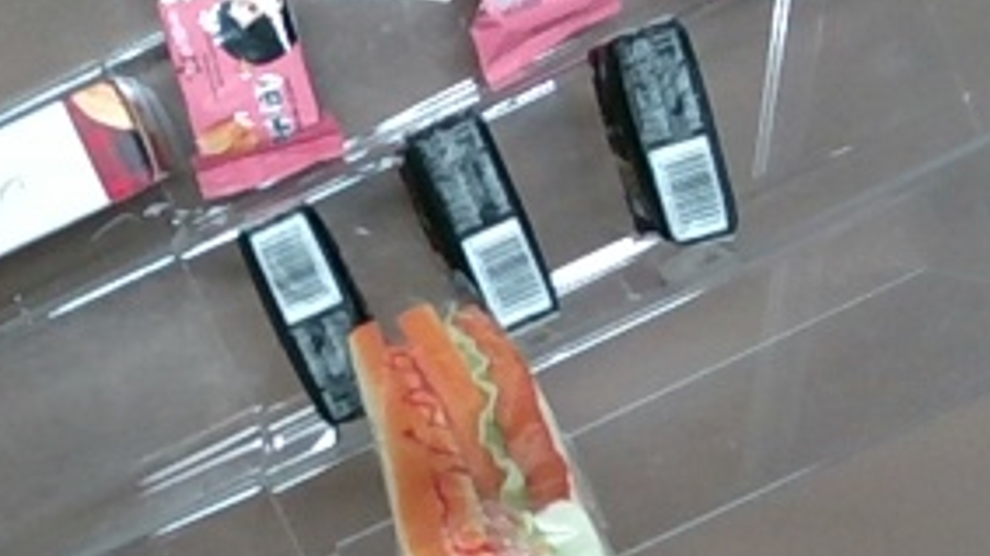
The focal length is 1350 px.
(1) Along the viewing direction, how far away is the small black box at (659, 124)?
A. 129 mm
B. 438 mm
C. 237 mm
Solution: B
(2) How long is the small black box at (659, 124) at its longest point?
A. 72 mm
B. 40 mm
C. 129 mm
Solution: A
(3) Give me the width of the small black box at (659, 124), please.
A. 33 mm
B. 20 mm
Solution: A
